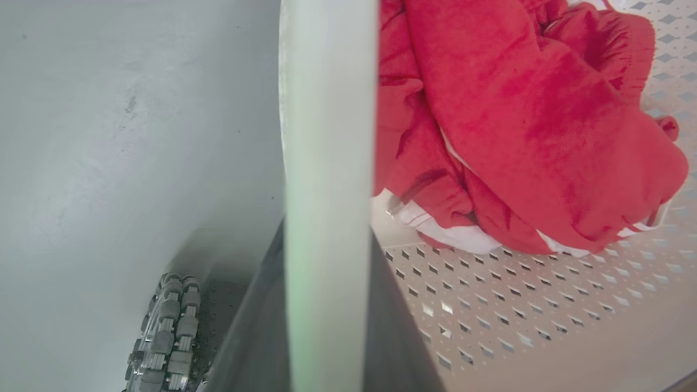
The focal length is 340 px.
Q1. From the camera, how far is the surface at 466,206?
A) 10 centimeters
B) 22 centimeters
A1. B

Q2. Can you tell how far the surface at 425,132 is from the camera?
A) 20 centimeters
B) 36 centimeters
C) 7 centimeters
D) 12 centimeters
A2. A

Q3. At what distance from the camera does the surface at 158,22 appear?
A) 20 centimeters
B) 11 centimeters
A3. A

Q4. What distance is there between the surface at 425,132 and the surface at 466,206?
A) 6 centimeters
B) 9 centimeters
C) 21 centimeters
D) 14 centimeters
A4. A

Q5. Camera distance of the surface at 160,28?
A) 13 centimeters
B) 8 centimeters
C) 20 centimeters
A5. C

